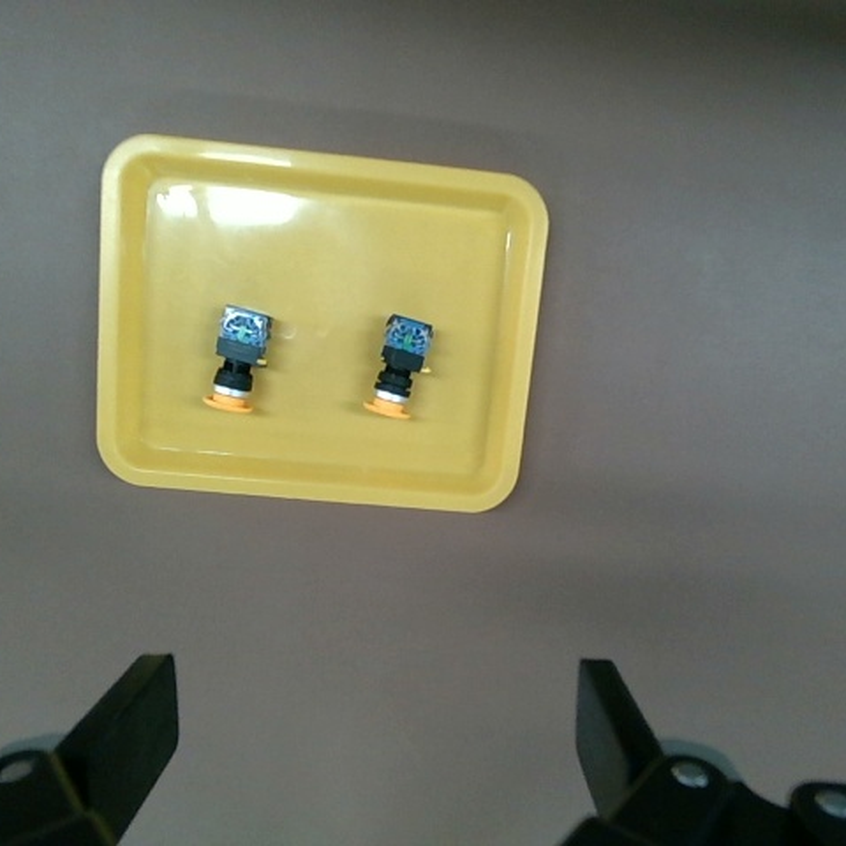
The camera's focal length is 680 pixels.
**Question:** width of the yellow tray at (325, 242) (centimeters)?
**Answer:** Edge to edge, the yellow tray at (325, 242) spans 33.4 centimeters.

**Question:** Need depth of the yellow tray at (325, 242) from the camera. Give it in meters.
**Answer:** The range from the camera to the yellow tray at (325, 242) is 0.543 meters.

